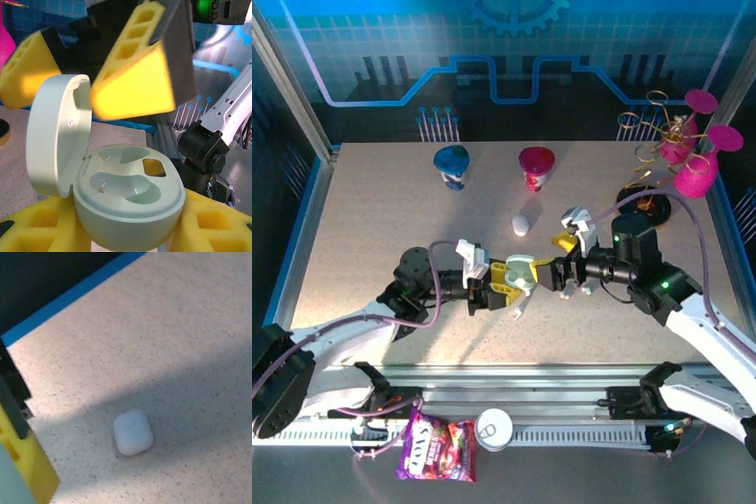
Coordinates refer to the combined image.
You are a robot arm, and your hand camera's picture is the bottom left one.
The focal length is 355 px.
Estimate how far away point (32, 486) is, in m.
0.134
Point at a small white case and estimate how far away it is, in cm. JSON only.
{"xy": [133, 433], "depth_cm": 42.0}
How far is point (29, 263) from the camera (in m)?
0.700
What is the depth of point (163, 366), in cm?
50.5
